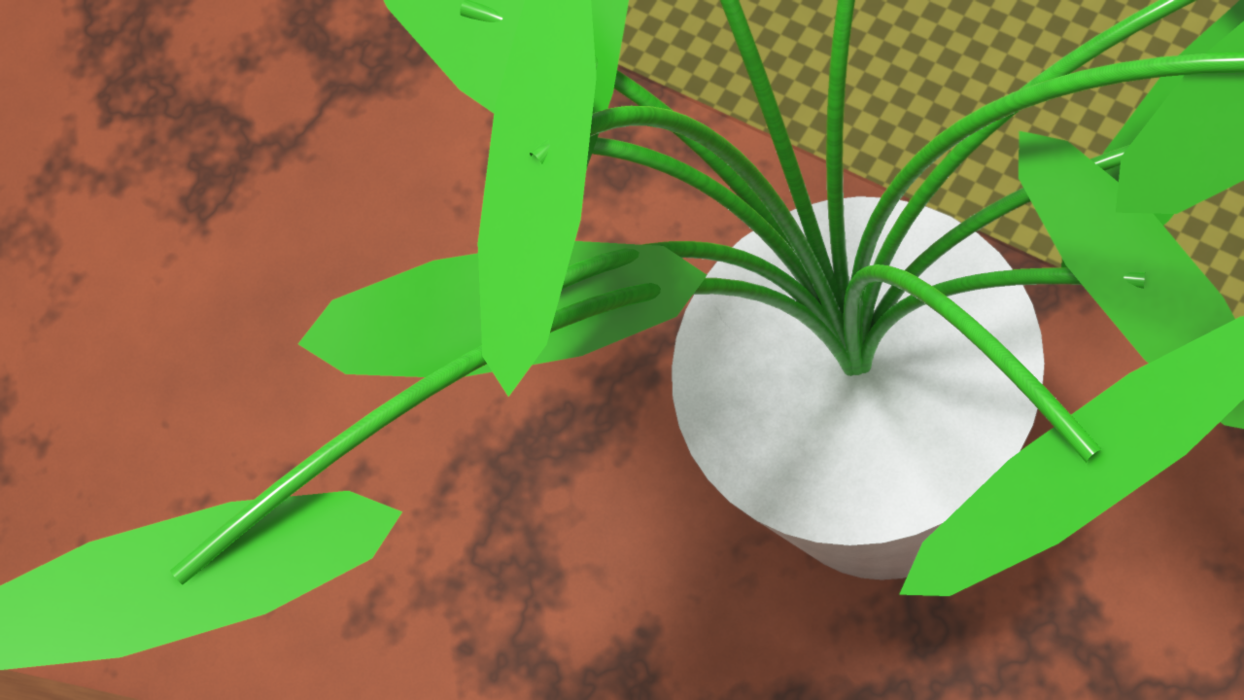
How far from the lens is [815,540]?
23.28 inches

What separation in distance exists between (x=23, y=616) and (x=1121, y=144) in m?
0.284

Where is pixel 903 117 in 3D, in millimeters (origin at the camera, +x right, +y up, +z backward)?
(193, 160, -1479)

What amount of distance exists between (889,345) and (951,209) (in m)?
0.857

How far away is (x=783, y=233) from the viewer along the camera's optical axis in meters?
0.534

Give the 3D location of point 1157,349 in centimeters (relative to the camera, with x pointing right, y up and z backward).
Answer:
(12.7, 0.0, -50.8)

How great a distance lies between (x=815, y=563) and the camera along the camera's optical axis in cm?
68.7

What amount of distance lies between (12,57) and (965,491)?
0.429 meters

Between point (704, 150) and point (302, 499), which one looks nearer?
point (302, 499)

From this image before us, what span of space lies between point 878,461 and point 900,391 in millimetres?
21

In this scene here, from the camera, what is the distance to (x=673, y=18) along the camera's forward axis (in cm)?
154.4

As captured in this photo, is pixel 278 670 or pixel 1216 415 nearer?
pixel 1216 415

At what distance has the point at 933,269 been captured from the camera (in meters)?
0.613

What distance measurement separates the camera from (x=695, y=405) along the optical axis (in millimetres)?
613

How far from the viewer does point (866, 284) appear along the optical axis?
0.502m

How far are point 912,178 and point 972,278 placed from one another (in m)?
0.058

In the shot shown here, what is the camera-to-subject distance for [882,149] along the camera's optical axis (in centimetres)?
147.4

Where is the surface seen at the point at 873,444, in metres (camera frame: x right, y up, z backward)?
(0.070, -0.026, -0.598)

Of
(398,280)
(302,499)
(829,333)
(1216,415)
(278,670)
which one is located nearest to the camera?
(1216,415)

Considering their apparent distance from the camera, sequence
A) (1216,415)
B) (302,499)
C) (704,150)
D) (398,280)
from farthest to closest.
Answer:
(704,150) > (398,280) > (302,499) > (1216,415)

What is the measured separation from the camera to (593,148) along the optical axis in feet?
1.572

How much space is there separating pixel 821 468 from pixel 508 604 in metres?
0.148
